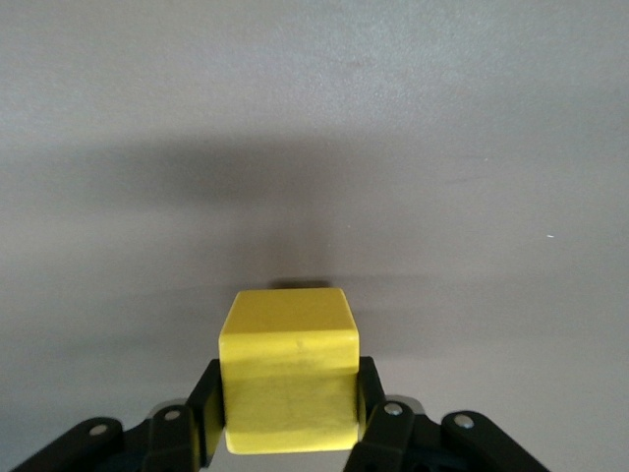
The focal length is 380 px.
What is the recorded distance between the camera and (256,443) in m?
0.139

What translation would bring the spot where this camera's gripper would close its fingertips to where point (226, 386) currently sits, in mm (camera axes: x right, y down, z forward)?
(-22, -6, -28)

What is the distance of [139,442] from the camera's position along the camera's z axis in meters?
0.108

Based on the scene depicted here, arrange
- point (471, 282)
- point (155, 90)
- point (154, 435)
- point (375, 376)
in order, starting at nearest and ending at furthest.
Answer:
point (154, 435)
point (375, 376)
point (155, 90)
point (471, 282)

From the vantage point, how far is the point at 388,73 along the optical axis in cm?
16.1

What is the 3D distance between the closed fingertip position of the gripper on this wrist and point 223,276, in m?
0.059

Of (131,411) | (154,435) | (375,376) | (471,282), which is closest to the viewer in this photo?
(154,435)

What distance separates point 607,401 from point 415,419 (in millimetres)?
175

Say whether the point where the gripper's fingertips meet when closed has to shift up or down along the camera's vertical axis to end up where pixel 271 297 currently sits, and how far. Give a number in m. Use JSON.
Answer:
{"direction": "up", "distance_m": 0.033}

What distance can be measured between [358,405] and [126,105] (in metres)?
0.157

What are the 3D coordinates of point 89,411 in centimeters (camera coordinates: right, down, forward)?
(-12.9, 9.9, 21.4)

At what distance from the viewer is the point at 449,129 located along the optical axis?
0.551 ft

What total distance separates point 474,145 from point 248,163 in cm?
10.2

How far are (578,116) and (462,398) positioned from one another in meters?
0.156

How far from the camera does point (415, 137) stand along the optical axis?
0.554 feet

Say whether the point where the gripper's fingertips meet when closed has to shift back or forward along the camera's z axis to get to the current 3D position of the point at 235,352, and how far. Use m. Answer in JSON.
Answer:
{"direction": "back", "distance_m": 0.030}

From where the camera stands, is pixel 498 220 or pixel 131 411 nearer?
pixel 498 220

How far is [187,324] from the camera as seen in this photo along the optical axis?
19.7cm

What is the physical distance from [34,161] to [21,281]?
63mm

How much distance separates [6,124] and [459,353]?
244mm

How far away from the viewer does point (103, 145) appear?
6.65 inches

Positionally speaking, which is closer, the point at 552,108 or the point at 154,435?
the point at 154,435

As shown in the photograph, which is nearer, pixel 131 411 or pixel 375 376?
pixel 375 376

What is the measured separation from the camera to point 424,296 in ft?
0.634

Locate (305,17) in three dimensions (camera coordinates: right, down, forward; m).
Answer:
(-0.005, -0.090, 0.154)

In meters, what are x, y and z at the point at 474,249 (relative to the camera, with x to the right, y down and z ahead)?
(0.077, 0.006, 0.186)

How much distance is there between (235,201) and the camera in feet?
0.582
